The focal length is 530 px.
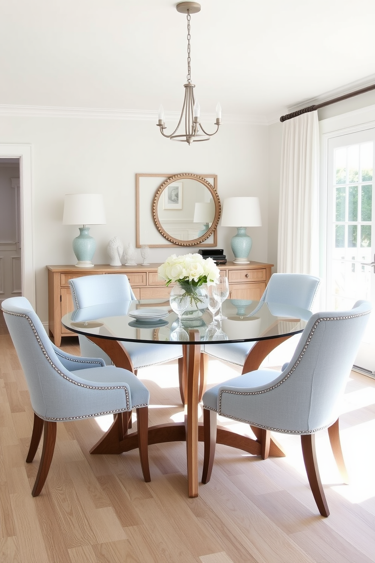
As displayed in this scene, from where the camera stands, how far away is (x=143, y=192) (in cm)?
579

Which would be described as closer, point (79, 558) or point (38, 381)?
point (79, 558)

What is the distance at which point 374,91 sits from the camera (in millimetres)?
4328

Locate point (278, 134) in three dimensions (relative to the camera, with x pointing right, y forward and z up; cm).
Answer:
(102, 591, 165)

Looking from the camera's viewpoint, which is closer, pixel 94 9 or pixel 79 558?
pixel 79 558

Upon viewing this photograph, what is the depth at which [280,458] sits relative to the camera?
2875mm

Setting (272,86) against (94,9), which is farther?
(272,86)

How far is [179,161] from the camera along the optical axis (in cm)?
589

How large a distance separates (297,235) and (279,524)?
11.4 feet

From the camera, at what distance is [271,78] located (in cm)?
440

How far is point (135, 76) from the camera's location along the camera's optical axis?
14.1 feet

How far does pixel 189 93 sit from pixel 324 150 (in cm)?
234

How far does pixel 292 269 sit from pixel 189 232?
1.25 meters

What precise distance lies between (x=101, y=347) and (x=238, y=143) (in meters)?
3.98

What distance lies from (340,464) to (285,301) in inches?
51.5

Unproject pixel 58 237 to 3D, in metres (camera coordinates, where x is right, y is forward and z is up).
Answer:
(-1.38, 5.64, 0.47)

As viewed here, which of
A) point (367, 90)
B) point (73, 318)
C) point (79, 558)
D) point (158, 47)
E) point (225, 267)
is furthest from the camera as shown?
point (225, 267)

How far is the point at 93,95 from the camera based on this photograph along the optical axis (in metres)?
4.91

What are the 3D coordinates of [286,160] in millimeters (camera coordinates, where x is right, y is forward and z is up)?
(1031, 5477, 1251)

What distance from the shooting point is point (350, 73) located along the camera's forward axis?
4.26 m

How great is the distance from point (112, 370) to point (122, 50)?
7.38 ft

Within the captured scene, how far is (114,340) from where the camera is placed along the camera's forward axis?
8.20ft

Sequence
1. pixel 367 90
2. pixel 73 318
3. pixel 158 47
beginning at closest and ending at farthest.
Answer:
pixel 73 318, pixel 158 47, pixel 367 90
